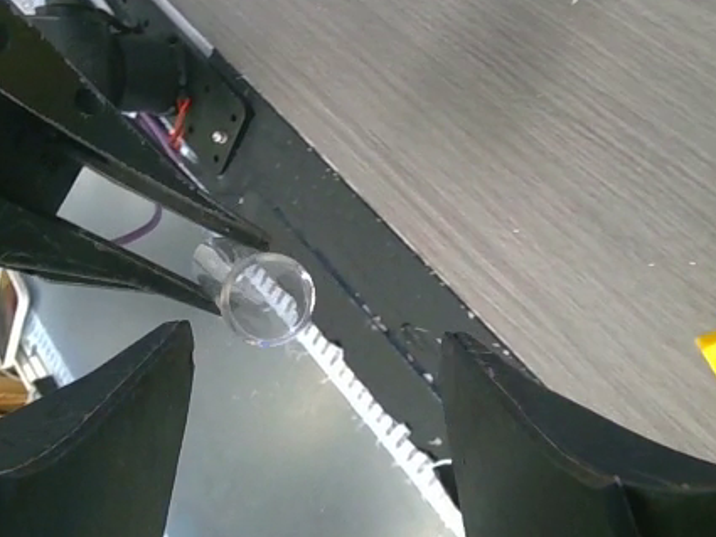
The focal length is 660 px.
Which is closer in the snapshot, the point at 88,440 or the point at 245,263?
the point at 88,440

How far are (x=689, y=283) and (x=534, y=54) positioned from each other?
142 mm

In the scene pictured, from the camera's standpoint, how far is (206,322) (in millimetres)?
589

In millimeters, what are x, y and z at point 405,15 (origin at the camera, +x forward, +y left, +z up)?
(404, -29, 155)

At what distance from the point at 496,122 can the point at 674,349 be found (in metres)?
0.153

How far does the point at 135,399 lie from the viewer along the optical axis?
0.102 m

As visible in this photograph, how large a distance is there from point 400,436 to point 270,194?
0.204 meters

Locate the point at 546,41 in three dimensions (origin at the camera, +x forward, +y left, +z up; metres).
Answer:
(0.351, -0.100, 0.120)

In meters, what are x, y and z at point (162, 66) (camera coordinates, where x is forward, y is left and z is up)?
(0.514, 0.156, 0.161)

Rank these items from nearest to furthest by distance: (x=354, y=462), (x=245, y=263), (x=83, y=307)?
(x=245, y=263) → (x=354, y=462) → (x=83, y=307)

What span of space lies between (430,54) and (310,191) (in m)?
0.134

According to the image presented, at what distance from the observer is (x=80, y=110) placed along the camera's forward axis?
189 mm

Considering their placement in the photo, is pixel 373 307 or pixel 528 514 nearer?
pixel 528 514

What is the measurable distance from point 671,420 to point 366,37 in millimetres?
286

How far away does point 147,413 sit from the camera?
109 mm

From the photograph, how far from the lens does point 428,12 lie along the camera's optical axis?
393mm

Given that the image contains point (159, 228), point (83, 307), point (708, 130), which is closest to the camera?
point (708, 130)

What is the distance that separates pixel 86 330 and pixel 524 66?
58.2cm

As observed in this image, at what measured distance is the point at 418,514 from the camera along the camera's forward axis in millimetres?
465

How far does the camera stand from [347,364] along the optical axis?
0.482 metres

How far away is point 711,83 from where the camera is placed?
306 millimetres

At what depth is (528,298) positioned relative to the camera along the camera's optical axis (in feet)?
1.260
